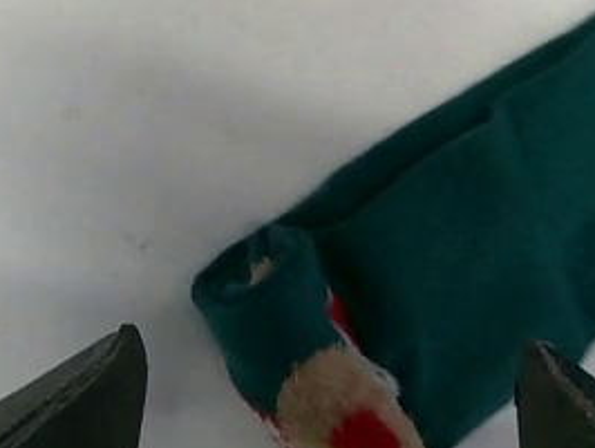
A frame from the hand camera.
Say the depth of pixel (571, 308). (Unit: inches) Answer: 9.7
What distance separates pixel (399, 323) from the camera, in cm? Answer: 22.4
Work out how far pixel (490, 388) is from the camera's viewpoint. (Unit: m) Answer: 0.244
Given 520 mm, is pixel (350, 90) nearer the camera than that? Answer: yes
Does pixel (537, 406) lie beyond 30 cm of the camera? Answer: no
